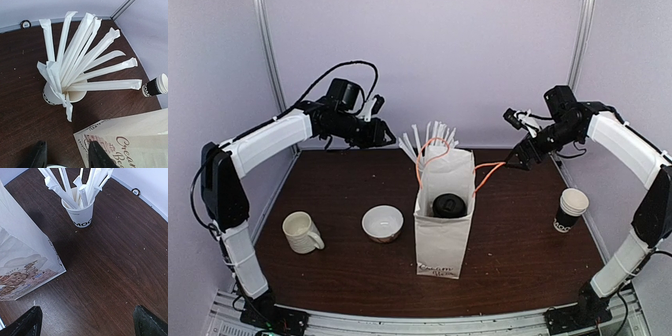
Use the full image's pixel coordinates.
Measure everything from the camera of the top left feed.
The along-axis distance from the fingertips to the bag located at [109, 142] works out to 8.4 cm.
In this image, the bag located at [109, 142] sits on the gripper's right.
